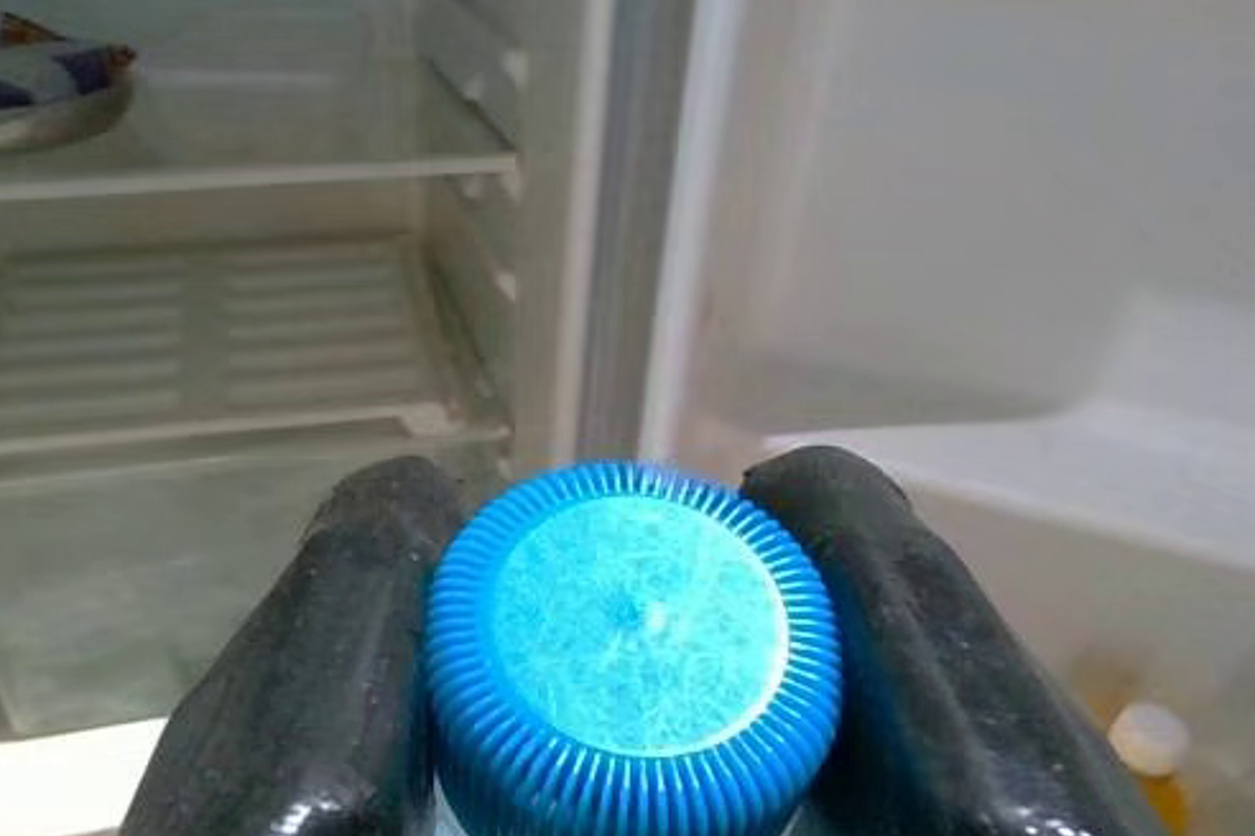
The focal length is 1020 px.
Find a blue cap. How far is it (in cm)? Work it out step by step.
Pixel: (631, 643)
Edge pixels: (429, 690), (837, 690)
Apparent span = 837 - 429 = 408 px
Actual span ≈ 2.9 cm
Distance from the camera = focal length × actual span / apparent span = 1020 × 2.9 / 408 = 7.2 cm
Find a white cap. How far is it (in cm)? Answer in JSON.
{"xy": [1146, 732], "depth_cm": 46.7}
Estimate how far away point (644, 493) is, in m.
0.080
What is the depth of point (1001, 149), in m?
0.383
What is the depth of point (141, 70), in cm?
53.8
